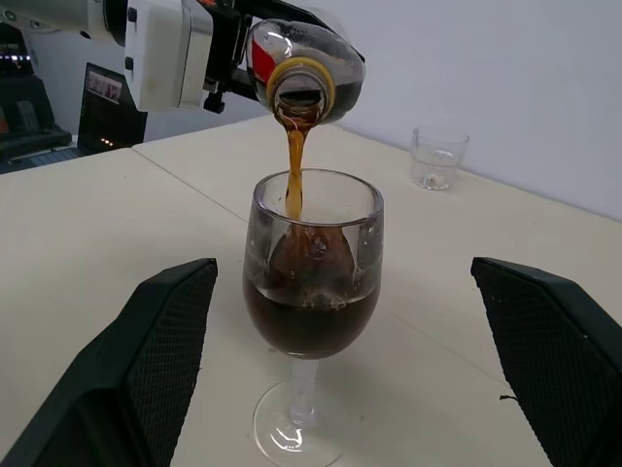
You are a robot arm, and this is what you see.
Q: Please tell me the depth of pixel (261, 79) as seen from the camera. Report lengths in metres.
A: 0.150 metres
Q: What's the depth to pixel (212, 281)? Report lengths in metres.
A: 0.103 metres
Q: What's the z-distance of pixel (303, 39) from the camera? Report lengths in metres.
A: 0.148 metres
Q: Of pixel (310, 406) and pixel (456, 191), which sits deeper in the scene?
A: Pixel (456, 191)
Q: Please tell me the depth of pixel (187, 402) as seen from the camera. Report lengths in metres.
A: 0.081 metres
